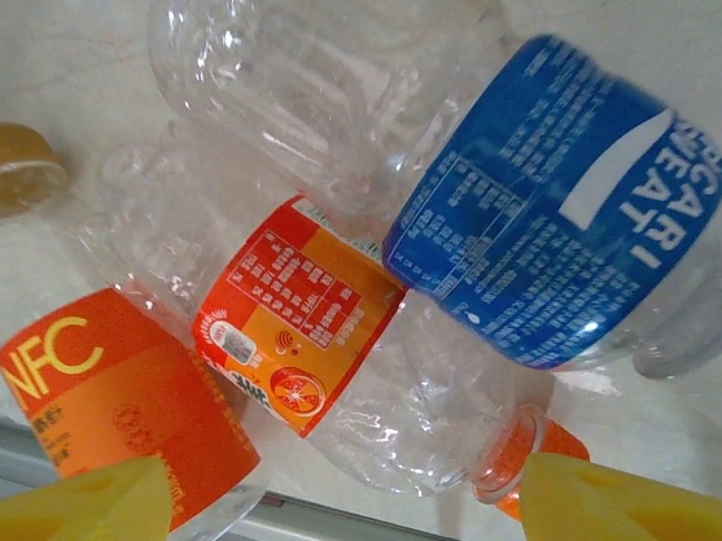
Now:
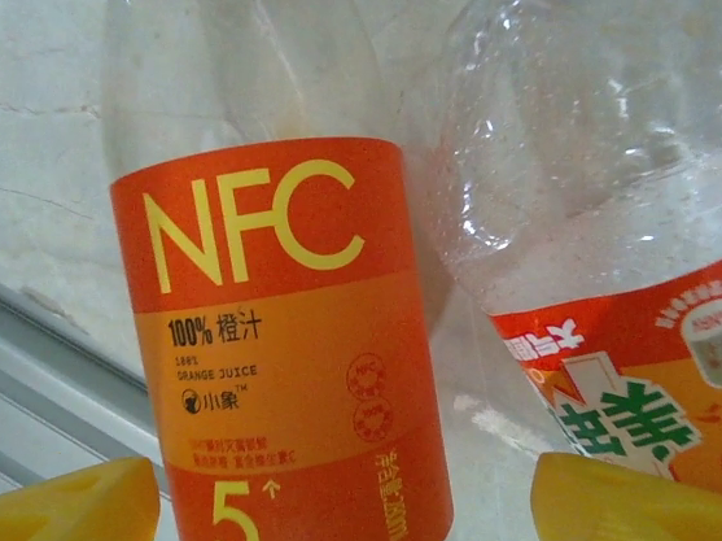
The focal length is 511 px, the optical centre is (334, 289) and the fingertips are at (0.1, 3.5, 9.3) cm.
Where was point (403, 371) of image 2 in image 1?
[154, 405]
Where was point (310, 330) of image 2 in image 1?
[85, 404]
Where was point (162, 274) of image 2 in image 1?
[21, 400]
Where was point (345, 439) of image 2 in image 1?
[124, 454]
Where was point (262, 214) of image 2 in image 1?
[42, 357]
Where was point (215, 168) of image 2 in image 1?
[16, 343]
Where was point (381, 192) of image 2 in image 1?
[106, 318]
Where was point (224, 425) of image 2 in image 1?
[69, 466]
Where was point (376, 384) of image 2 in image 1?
[134, 419]
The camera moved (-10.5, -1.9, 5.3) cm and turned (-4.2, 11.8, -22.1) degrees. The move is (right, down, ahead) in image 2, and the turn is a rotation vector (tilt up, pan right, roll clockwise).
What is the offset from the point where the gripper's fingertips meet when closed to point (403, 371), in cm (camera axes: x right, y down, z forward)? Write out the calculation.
Match in image 1: (154, 405)
Lens distortion: small
Corrected for the turn = (154, 405) rotated by (4.2, -11.8, 22.1) degrees = (2, 273)
Disparity in x = 2 - 403 = -401 px
Pixels from centre = 2 - 334 = -332 px
Depth = (focal length * move right - pixels from centre * move ahead) / disparity = (511 * (-10.5) - (-332) * 5.3) / (-401) = (-5365.5 - (-1759.6)) / (-401) = -3605.9 / (-401) = 9.0 cm
Right of the camera = (x - centre x) * depth / focal length = (403 - 334) * 9.0 / 511 = 1.2 cm
Down from the camera = (y - centre y) * depth / focal length = (371 - 289) * 9.0 / 511 = 1.4 cm
From the fingertips = (right, down, depth) - fingertips = (1.2, 1.4, 9.0) - (0.1, 3.5, 9.3) = (1.1, -2.1, -0.3) cm
Between the fingers? no
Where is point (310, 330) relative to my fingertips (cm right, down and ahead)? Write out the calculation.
Match in image 1: (85, 404)
Lens distortion: small
Corrected for the turn = (85, 404) rotated by (4.2, -11.8, 22.1) degrees = (-80, 242)
Disparity in x = -80 - 310 = -390 px
Pixels from centre = -80 - 334 = -414 px
Depth = (focal length * move right - pixels from centre * move ahead) / disparity = (511 * (-10.5) - (-414) * 5.3) / (-390) = (-5365.5 - (-2194.2)) / (-390) = -3171.3 / (-390) = 8.1 cm
Right of the camera = (x - centre x) * depth / focal length = (310 - 334) * 8.1 / 511 = -0.4 cm
Down from the camera = (y - centre y) * depth / focal length = (330 - 289) * 8.1 / 511 = 0.6 cm
From the fingertips = (right, down, depth) - fingertips = (-0.4, 0.6, 8.1) - (0.1, 3.5, 9.3) = (-0.5, -2.9, -1.2) cm
Between the fingers? no
